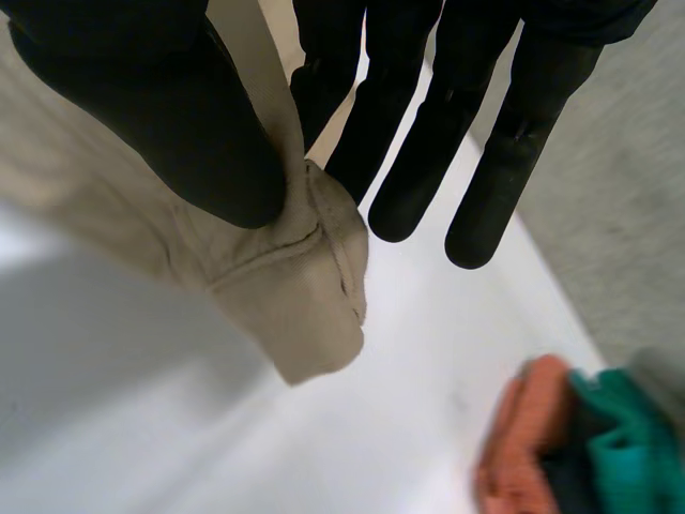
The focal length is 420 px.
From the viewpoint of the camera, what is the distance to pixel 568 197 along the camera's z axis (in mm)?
618

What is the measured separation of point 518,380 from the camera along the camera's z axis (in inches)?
16.86

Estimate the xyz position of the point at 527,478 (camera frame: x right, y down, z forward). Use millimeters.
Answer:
(146, 174, 323)

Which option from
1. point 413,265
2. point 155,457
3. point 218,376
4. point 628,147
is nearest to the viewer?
point 155,457

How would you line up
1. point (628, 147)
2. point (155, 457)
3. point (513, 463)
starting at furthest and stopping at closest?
point (628, 147) > point (513, 463) > point (155, 457)

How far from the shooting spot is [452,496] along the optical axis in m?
0.310

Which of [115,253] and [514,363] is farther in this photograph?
[514,363]

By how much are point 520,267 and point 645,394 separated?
0.283m

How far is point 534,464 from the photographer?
33.5cm

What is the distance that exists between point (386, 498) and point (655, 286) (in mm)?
542

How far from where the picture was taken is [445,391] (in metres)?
0.354

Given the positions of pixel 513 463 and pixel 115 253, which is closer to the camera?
pixel 115 253

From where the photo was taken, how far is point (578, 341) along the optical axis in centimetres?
63.2

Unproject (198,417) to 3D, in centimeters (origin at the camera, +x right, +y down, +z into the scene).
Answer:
(-7.1, 8.2, 21.1)

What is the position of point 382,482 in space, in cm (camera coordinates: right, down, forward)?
(2.9, 14.9, 27.4)

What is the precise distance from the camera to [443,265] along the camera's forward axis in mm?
433

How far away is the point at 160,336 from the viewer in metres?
0.213

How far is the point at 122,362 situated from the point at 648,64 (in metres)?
0.642

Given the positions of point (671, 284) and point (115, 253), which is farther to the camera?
point (671, 284)

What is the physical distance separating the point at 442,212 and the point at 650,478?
0.973ft

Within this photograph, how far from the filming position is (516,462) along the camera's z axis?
332mm

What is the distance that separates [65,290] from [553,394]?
1.275 feet

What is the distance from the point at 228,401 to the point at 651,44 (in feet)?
2.016
